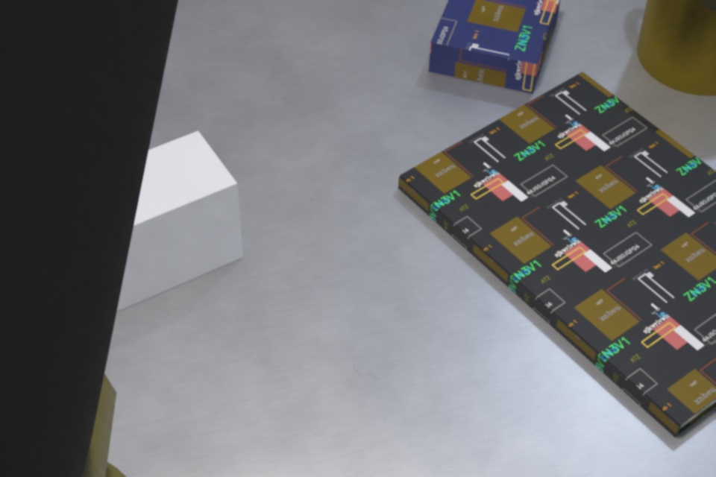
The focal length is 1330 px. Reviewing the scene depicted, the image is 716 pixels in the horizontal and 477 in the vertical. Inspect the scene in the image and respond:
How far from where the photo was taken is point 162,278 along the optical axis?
80.2 centimetres

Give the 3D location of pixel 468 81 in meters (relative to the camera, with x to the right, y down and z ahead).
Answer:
(0.078, -0.111, 0.942)

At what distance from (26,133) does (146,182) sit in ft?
1.237

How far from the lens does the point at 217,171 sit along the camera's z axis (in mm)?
786

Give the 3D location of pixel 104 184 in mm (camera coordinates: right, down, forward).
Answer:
(-82, -18, 431)

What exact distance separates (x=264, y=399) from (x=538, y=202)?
0.731 ft

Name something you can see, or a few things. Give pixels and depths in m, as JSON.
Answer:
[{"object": "book", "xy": [594, 237], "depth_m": 0.829}]

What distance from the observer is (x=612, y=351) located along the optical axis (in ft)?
2.527

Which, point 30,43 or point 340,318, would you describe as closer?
point 30,43

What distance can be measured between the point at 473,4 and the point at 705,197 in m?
0.223

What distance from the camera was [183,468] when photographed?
2.390 feet

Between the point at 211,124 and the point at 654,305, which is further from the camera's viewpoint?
the point at 211,124

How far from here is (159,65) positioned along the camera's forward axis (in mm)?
412

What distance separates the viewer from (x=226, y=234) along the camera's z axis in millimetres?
806

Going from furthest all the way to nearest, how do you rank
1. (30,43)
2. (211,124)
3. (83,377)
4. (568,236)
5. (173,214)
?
(211,124)
(568,236)
(173,214)
(83,377)
(30,43)

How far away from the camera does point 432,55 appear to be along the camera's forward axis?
3.068 feet

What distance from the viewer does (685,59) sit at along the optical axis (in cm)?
91.6

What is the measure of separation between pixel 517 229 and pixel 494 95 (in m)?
0.138
